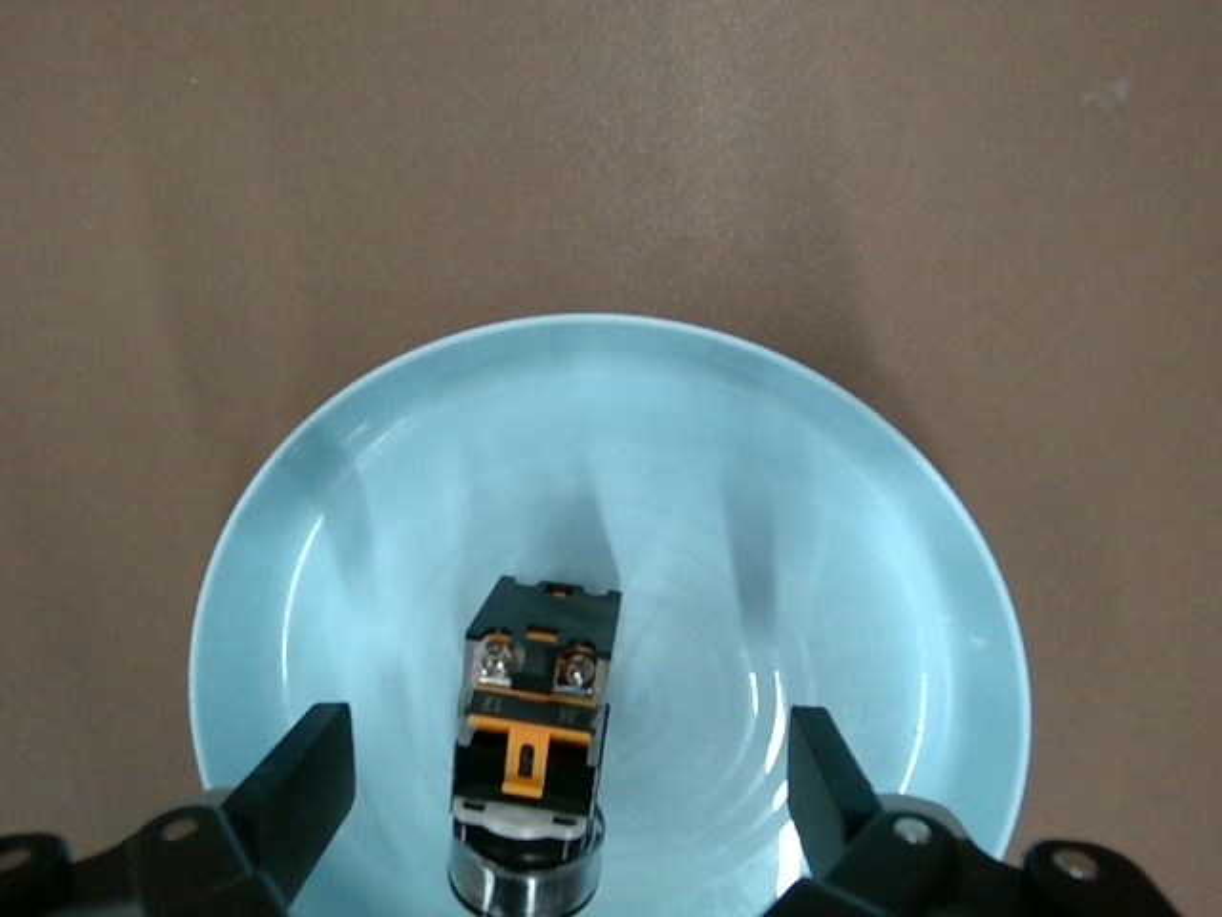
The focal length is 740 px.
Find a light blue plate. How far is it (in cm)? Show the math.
Position in the image: (795, 562)
Endpoints: (197, 616), (1012, 616)
Span in the image = 1012 − 197 = 815 px
Physical span ≈ 17.5 cm
Depth = focal length × physical span / span in the image = 740 × 17.5 / 815 = 15.9 cm
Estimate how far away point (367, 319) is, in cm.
16.9
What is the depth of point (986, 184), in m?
0.156
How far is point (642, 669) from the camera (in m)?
0.178
